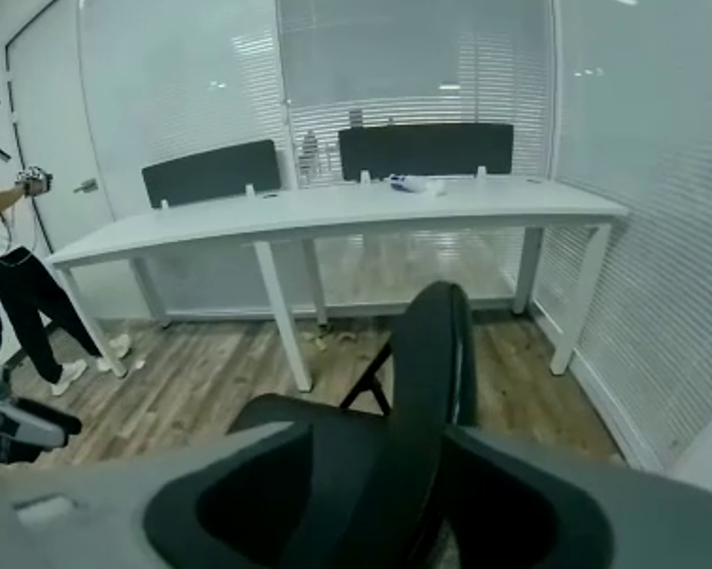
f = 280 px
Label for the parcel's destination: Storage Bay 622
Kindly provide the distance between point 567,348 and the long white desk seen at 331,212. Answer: The distance of point 567,348 from the long white desk seen at 331,212 is about 108.4 cm.
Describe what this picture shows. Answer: A wide-angle view of an office room shows a long white desk with dark divider panels against glass walls with blinds, a black chair in front, and a person standing partly in view on the left.
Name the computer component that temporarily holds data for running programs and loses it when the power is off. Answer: RAM
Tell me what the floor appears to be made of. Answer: Wood or wood-look planks
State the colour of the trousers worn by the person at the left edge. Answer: The trousers are black.
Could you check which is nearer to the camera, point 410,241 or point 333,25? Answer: Between point 410,241 and point 333,25, the lens is nearest to point 333,25.
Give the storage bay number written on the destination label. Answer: Bay 622
